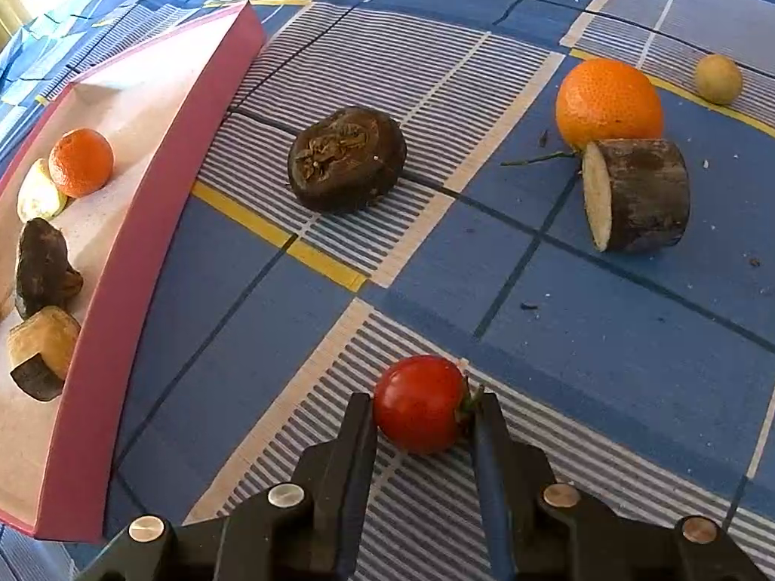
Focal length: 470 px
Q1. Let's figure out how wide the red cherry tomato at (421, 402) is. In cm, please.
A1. 2.3 cm

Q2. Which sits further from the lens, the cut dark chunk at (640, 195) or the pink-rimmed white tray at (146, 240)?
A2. The pink-rimmed white tray

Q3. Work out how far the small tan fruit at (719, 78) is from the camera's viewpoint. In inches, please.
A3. 6.3 in

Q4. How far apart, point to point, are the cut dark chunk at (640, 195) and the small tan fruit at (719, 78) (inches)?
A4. 4.1 in

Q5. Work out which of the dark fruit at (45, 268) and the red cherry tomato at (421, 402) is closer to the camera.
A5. The red cherry tomato

